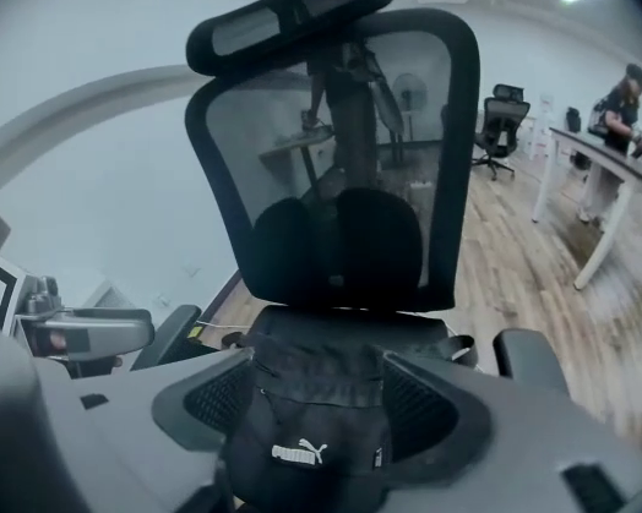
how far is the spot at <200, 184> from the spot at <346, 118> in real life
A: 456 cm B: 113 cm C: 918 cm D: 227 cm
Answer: B
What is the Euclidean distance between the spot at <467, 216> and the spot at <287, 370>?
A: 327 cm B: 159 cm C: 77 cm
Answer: B
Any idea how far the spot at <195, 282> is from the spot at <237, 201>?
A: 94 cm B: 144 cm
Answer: A
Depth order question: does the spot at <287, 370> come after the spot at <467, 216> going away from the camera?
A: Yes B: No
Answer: B
